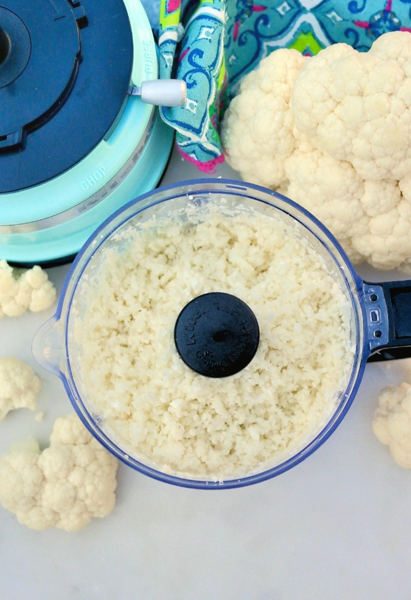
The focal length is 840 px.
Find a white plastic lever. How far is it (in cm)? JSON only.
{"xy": [161, 91], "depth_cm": 34.8}
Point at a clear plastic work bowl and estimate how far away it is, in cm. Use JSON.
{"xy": [167, 206], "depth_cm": 39.4}
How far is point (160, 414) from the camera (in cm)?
37.6
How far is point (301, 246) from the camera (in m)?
0.39
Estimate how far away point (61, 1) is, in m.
0.35
